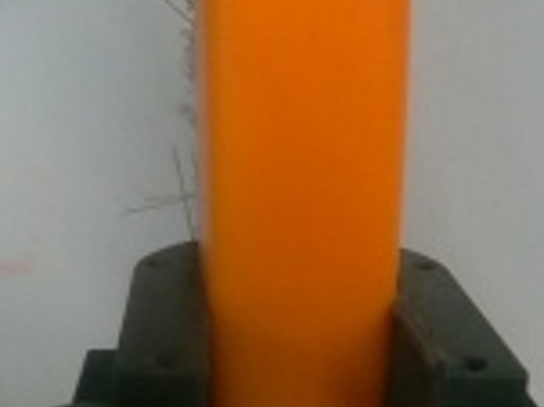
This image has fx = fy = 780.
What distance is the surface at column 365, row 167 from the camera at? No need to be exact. about 0.09 m
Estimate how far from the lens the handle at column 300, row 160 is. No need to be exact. about 0.09 m
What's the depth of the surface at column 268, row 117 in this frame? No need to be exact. about 0.08 m
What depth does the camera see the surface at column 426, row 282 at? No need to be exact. about 0.10 m
